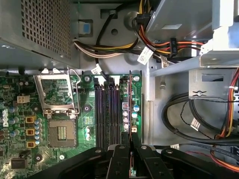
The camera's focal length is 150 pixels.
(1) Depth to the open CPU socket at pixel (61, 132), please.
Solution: 0.219 meters
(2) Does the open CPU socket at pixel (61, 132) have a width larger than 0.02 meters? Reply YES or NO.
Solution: YES
